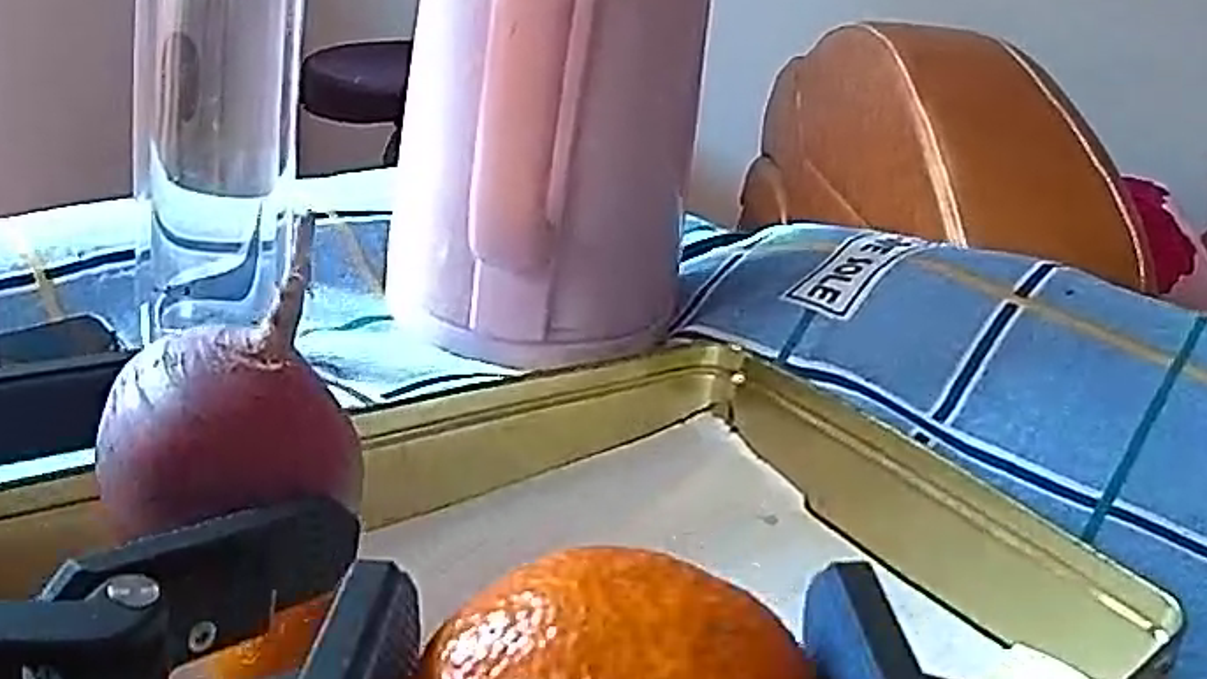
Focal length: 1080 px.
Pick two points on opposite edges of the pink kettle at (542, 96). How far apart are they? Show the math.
Actual size ≈ 12.5 cm
Opposite edges: (409, 80), (697, 115)
Size in the image = √((697 − 409)² + (115 − 80)²) = 290 px
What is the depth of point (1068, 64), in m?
2.377
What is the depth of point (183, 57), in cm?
35.9
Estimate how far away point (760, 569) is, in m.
0.329
